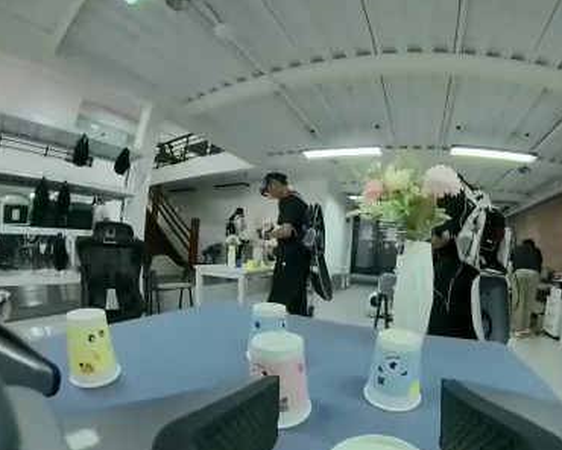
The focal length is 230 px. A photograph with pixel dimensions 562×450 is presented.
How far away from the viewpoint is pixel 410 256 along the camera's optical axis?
1.186ft

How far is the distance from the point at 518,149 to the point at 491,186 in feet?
5.896

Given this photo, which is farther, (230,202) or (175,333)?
(230,202)

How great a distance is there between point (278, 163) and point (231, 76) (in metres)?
2.586

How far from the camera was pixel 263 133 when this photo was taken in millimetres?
4103

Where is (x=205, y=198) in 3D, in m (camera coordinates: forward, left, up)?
(6.200, 1.925, 0.692)

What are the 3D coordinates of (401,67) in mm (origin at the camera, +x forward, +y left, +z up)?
(1819, -1002, 1548)

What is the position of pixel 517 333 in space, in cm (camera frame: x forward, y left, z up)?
(183.4, -321.5, -145.0)

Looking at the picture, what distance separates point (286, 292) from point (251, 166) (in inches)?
148.03

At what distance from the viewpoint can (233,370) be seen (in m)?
0.308

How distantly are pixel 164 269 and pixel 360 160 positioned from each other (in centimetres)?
390.2

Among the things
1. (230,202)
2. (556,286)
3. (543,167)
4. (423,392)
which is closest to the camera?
(423,392)

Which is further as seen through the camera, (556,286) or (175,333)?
(556,286)

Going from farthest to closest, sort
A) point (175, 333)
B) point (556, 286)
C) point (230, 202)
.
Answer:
point (230, 202) → point (556, 286) → point (175, 333)

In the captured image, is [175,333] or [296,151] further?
[296,151]

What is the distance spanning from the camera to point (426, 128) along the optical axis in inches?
113.17

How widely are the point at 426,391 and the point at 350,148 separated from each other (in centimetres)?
339.9

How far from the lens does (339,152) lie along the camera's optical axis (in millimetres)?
3395

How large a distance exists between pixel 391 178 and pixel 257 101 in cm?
328.2

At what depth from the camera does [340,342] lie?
16.08 inches

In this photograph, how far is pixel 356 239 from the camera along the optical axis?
218.92 inches

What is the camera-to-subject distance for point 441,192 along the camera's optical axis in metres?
0.331

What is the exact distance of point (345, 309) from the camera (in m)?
3.676
